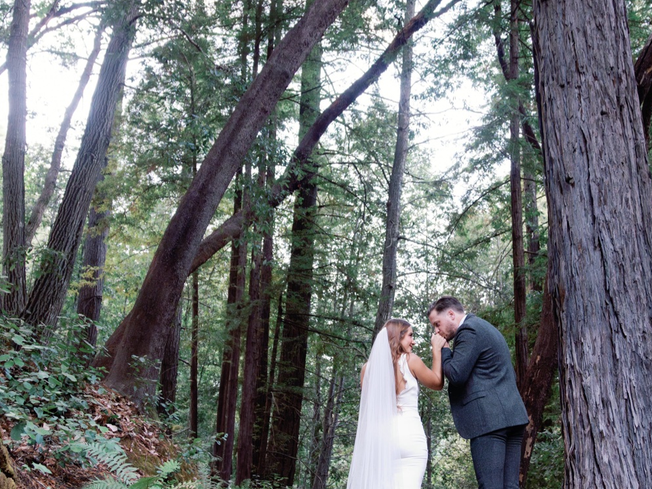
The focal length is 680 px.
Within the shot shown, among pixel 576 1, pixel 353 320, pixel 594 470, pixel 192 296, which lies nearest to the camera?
pixel 594 470

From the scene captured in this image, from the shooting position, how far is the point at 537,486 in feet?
37.3

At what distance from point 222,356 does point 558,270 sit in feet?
37.7

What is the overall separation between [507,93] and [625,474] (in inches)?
324

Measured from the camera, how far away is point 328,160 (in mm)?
17233

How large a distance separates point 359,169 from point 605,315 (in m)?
10.1

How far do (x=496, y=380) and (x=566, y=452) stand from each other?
130cm

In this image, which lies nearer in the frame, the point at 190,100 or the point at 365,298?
the point at 190,100

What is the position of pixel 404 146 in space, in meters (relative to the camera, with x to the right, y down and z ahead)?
(1.63, -1.95, 13.80)

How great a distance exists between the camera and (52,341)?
8.55 meters

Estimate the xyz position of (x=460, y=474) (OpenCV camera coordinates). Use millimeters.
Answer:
(5143, 8776, 25140)

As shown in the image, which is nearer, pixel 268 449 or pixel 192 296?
pixel 268 449

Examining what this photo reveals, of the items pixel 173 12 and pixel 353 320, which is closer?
pixel 173 12

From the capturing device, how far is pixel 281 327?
15366 millimetres

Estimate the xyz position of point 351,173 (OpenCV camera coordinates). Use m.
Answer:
(0.64, -1.62, 16.09)

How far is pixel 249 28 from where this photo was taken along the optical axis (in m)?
14.8

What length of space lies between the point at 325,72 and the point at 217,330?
6.41m

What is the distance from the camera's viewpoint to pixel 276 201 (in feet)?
41.2

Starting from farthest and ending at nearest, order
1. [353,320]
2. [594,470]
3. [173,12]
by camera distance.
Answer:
[353,320], [173,12], [594,470]

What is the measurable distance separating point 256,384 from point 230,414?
1.37 m

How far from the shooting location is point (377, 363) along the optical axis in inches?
210

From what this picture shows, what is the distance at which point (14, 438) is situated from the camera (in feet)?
19.6

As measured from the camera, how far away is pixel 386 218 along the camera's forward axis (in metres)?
13.6
